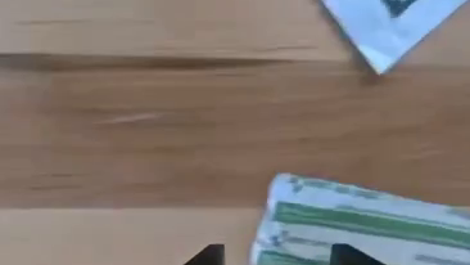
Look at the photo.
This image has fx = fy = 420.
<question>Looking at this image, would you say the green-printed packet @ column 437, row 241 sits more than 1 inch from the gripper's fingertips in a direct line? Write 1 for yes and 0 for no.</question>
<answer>1</answer>
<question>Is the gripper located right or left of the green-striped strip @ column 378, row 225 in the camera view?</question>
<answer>left</answer>
